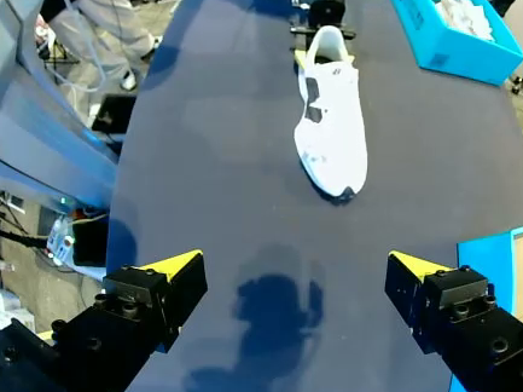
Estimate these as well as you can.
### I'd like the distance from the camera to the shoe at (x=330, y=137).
37.5 centimeters

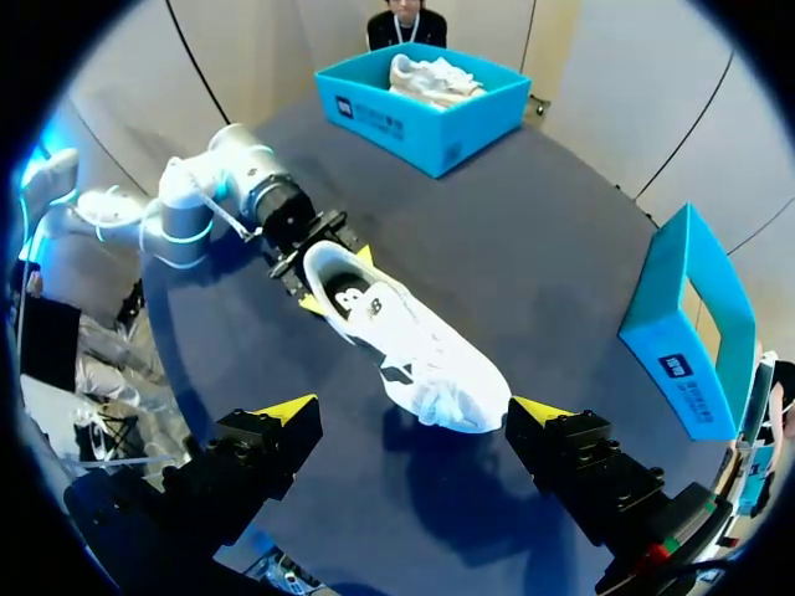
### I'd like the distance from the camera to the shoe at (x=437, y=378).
24.3 centimeters

